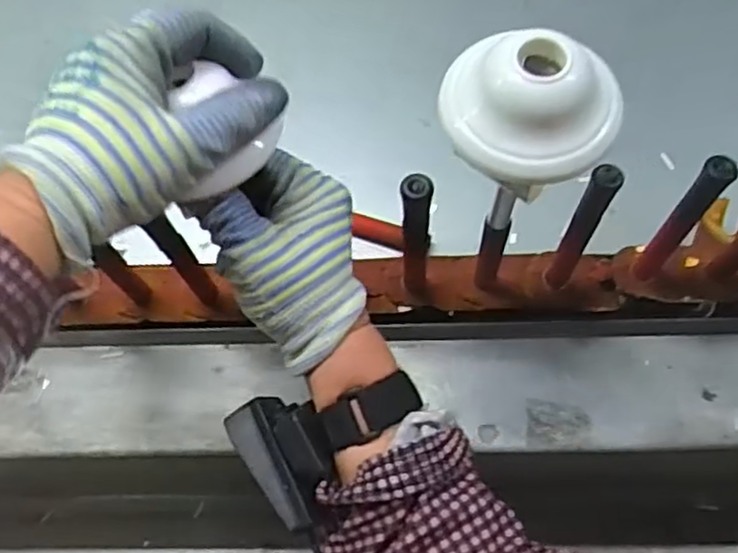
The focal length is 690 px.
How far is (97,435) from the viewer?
1.667 feet

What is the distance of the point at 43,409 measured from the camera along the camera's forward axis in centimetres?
51.5

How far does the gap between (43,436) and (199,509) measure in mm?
196

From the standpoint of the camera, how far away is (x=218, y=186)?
1.026 ft

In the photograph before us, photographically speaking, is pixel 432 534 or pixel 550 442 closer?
pixel 432 534

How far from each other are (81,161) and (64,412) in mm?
303

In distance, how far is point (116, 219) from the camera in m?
0.28

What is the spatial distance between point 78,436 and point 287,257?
0.28m

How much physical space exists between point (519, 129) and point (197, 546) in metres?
0.51

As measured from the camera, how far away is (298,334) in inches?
13.74

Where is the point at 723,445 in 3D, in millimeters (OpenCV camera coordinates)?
(244, 116, 485)

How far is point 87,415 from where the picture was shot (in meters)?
0.52

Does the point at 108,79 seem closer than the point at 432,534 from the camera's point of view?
Yes

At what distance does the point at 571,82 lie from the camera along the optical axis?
0.30 meters

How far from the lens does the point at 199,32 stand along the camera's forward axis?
0.977ft

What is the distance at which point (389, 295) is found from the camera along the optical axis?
523 mm

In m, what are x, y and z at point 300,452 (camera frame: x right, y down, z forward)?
(-0.034, 0.087, 0.345)

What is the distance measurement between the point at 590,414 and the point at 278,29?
2.007 feet

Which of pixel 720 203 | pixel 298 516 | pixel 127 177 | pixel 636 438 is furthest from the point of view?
pixel 720 203

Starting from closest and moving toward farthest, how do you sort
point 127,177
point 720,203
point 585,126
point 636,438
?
point 127,177 → point 585,126 → point 636,438 → point 720,203

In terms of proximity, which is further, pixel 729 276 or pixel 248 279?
pixel 729 276

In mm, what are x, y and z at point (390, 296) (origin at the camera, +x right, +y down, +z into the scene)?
(16, 15, 522)

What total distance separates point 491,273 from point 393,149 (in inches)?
13.77
